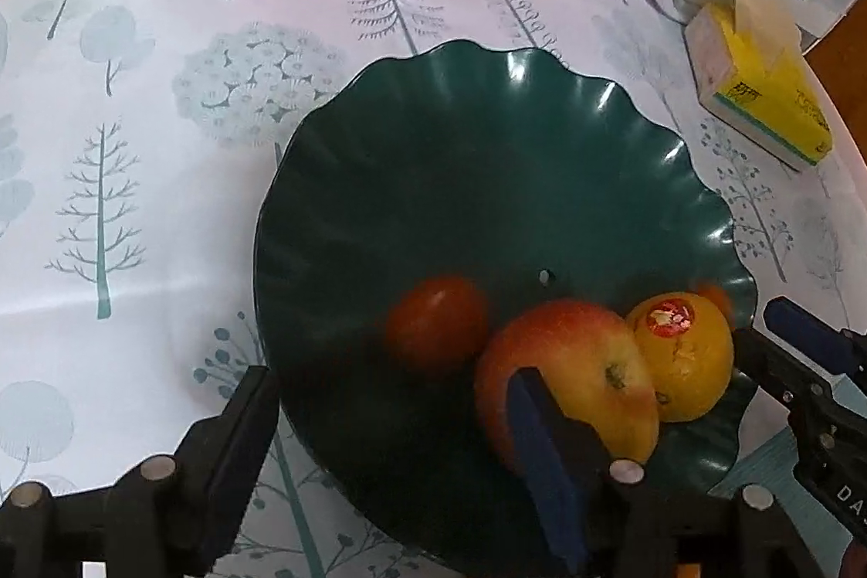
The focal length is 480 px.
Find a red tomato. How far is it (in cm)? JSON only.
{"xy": [438, 324], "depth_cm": 15.4}
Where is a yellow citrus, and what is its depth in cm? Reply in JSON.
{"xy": [685, 360], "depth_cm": 14.7}
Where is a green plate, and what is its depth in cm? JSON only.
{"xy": [489, 136], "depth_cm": 21.9}
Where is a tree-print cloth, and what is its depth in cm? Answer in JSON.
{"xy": [27, 165], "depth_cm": 17.9}
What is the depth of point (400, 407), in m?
0.16
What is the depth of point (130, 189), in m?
0.18
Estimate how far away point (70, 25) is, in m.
0.22
